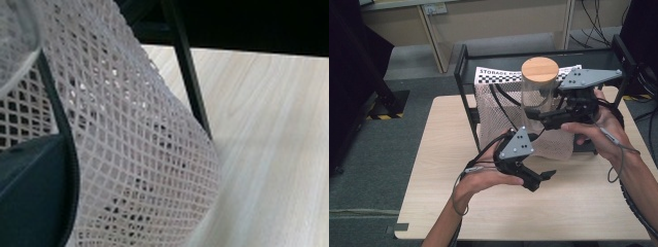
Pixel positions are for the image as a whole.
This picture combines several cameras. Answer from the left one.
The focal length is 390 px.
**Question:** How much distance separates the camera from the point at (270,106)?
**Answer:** 43.7 cm

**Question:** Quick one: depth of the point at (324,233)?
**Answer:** 31.2 cm

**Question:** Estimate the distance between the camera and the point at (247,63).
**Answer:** 50.8 cm

